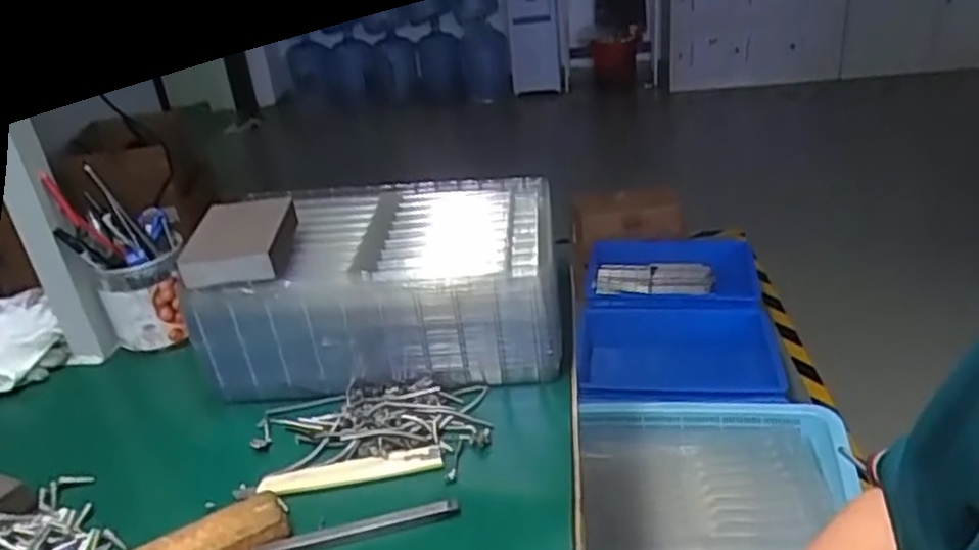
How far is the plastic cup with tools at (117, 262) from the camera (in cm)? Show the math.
Edge pixels: (86, 162), (131, 350)
Real size ≈ 16.9 cm
Size in pixels = √((131 − 86)² + (350 − 162)²) = 193 px
Focal length ≈ 740 px
Distance from the camera = focal length × real size ÷ size in pixels = 740 × 16.9 ÷ 193 = 64.8 cm
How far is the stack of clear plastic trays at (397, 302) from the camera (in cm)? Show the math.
Edge pixels: (184, 302), (556, 278)
Real size ≈ 31.3 cm
Size in pixels = √((556 − 184)² + (302 − 278)²) = 373 px
Distance from the camera = focal length × real size ÷ size in pixels = 740 × 31.3 ÷ 373 = 62.1 cm
